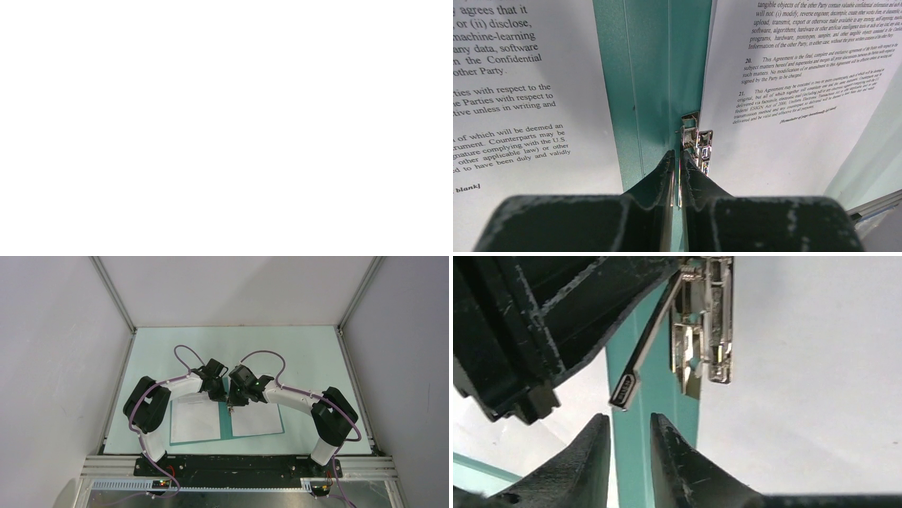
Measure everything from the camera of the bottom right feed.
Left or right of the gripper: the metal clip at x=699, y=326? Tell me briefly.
From the hand's current position, the metal clip at x=699, y=326 is to the right.
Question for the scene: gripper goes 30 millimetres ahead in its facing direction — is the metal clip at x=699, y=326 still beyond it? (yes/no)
yes
